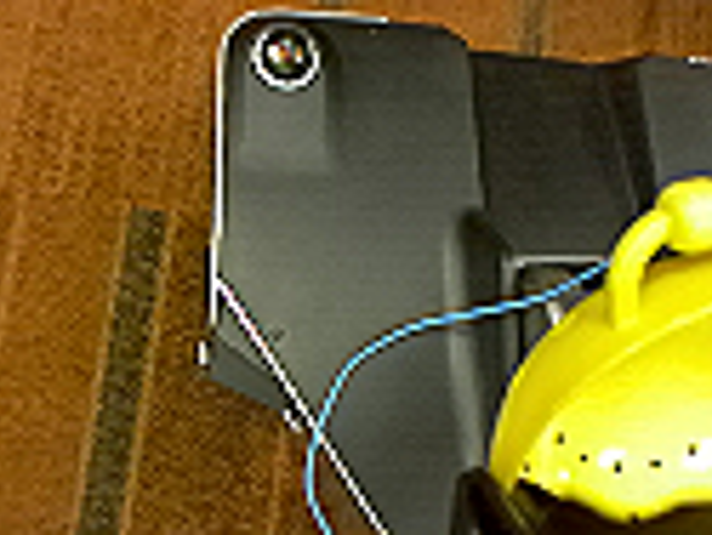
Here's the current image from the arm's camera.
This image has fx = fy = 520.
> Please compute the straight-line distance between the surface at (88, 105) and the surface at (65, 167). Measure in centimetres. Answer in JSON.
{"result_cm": 8.7}
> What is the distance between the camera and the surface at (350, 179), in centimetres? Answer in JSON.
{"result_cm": 44.0}
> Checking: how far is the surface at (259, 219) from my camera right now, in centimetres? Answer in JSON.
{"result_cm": 41.9}
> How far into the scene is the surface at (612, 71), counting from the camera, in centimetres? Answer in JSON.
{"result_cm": 53.6}
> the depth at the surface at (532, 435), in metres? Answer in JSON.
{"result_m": 0.126}
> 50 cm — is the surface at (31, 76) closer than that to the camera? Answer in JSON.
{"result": false}
